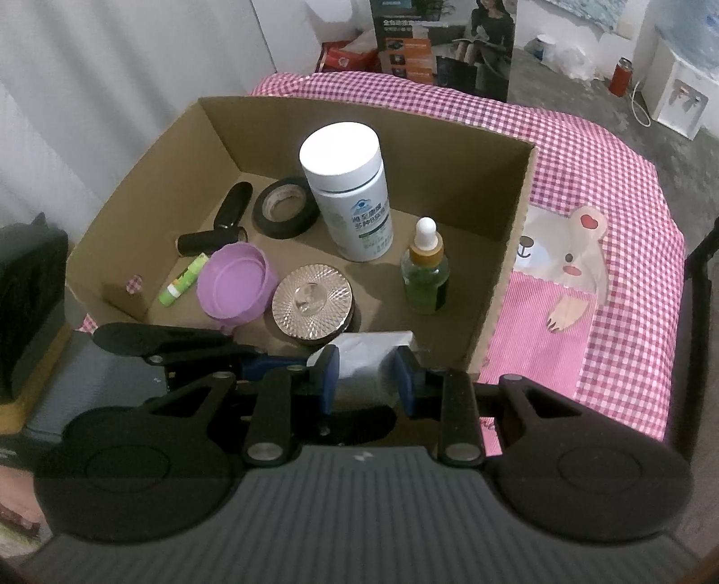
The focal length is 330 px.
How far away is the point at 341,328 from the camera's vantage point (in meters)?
0.217

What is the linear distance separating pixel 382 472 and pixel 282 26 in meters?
1.551

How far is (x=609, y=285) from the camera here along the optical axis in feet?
0.747

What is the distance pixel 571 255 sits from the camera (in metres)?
0.250

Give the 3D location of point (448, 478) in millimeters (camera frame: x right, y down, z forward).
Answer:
(15, 35, 49)

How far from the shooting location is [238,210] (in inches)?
12.52

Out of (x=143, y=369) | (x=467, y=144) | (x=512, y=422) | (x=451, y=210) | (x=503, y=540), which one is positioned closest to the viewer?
(x=503, y=540)

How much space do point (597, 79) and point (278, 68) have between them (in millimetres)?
1514

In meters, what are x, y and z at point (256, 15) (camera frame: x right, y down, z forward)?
(-0.467, -1.131, 1.076)

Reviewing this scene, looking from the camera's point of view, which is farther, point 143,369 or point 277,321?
point 277,321

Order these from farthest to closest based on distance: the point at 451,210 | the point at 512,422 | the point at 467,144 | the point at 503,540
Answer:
the point at 451,210
the point at 467,144
the point at 512,422
the point at 503,540

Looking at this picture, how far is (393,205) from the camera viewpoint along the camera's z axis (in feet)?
0.991

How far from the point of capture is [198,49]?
0.952 m

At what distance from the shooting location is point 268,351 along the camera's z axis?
258 mm

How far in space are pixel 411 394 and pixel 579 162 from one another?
0.332m

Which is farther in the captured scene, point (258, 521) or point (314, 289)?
point (314, 289)

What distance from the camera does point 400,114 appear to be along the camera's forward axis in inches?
8.33

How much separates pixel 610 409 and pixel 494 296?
171mm

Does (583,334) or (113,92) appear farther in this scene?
(113,92)

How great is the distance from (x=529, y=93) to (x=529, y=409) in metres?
1.403

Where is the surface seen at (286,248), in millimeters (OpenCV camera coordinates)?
(-72, -26, 303)

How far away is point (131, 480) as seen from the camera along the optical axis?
40 millimetres

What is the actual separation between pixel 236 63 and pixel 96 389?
4.841 ft
